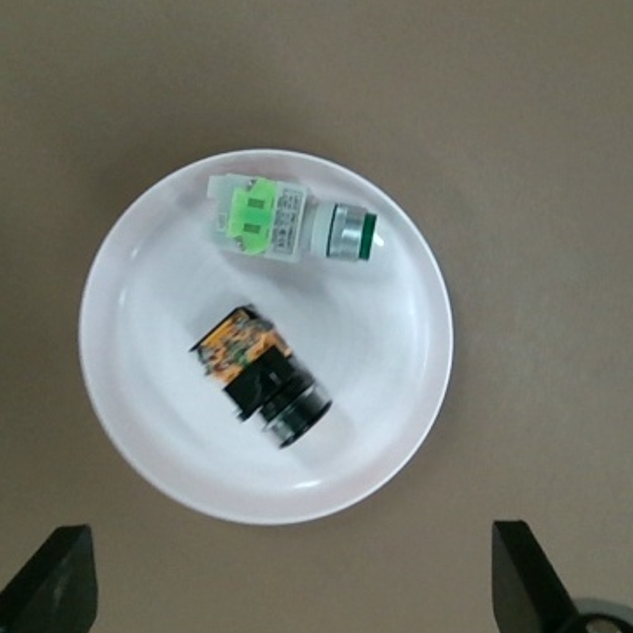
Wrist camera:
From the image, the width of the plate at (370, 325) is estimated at 18.7 centimeters.
